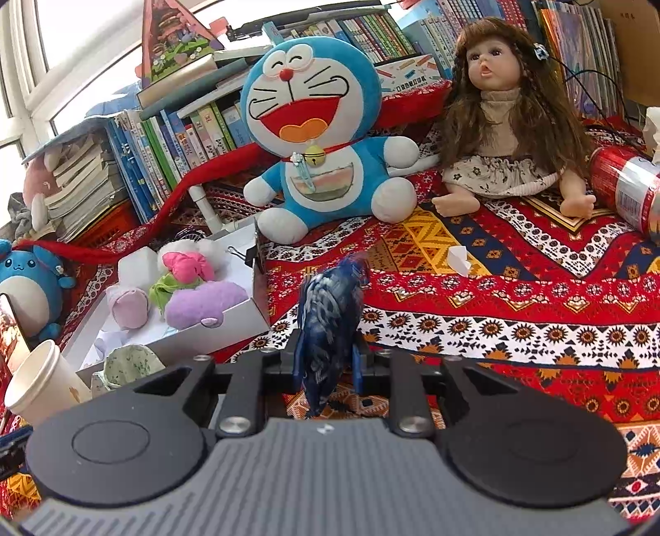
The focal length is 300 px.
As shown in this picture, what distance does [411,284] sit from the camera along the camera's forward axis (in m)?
0.24

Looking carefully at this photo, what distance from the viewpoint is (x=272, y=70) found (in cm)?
28.8

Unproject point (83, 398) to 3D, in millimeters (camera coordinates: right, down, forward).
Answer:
(-190, 106, 167)

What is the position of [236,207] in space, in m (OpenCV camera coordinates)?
(-0.157, -0.097, 0.520)

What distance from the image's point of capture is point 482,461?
4.1cm

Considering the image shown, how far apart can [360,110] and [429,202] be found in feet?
0.45

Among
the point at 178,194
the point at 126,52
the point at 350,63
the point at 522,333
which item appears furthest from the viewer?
the point at 126,52

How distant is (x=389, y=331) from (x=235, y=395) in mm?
156

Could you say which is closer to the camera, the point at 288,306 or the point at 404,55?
the point at 288,306

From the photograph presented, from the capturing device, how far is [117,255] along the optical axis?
0.47 metres

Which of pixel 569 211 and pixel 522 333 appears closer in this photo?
pixel 522 333

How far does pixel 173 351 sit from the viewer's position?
0.778ft

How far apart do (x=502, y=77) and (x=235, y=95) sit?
41.9 centimetres

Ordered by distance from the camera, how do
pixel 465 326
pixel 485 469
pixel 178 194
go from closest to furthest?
pixel 485 469
pixel 465 326
pixel 178 194

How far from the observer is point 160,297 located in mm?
283

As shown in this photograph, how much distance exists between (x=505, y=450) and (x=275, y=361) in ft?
0.24

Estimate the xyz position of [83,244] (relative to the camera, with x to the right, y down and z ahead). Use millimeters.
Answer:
(-475, -36, 464)

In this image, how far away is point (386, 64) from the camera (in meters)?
0.43

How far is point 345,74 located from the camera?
0.28 metres

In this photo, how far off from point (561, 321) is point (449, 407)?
0.473 ft

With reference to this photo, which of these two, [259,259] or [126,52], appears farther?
[126,52]

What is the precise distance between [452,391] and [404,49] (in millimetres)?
585

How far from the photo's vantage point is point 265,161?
448mm
